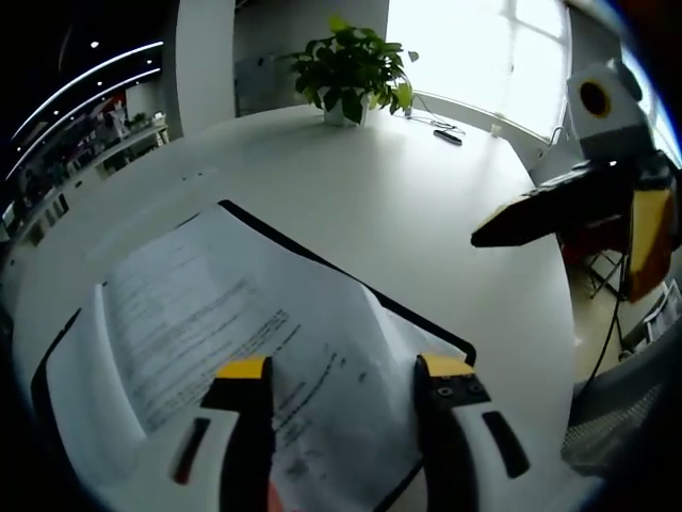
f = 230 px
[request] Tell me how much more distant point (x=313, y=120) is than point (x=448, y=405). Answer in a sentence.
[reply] I'd say 0.62 metres.
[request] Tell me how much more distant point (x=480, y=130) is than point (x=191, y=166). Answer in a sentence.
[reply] I'd say 0.73 metres.
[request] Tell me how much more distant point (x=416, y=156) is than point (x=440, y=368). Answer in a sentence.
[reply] I'd say 0.34 metres.
